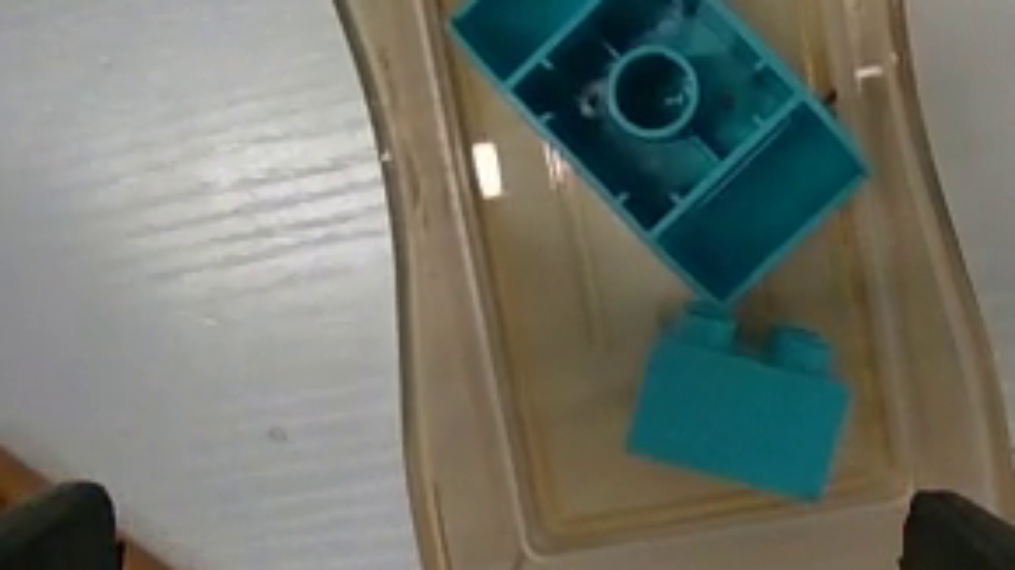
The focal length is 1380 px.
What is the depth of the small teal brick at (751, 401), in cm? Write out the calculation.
Real size ≈ 3.1 cm
Opposite edges: (646, 373), (845, 427)
Size in the image = √((845 - 646)² + (427 - 373)²) = 206 px
Depth = focal length × real size / size in the image = 1380 × 3.1 / 206 = 20.8 cm
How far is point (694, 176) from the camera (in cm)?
20.4
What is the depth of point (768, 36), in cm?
23.4
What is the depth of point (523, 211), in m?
0.242
